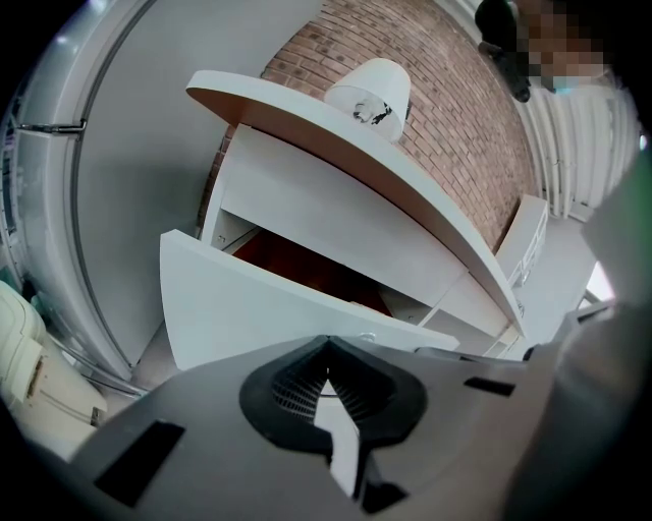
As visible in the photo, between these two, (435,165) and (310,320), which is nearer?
(310,320)

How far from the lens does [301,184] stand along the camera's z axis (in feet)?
0.408

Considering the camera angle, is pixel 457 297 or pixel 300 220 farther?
pixel 457 297

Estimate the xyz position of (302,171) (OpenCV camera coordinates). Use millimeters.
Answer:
(-21, -74, 120)

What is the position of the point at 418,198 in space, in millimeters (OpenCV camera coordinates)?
(58, -38, 86)

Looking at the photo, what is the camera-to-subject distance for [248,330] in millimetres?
102

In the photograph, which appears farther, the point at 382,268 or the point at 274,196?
the point at 382,268

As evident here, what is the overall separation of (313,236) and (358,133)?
0.096 metres

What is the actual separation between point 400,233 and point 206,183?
73.5 centimetres

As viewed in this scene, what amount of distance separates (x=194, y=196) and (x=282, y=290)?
2.129 ft

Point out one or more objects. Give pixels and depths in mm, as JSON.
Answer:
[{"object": "drawer", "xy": [256, 306], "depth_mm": 99}]

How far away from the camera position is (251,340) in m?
0.104

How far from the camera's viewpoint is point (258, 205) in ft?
0.424

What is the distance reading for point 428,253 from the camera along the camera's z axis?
16.0 centimetres

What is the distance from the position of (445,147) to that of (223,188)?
109.0 cm

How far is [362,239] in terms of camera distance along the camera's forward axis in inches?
5.87

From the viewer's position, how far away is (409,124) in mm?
564

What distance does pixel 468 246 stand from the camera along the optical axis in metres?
0.101
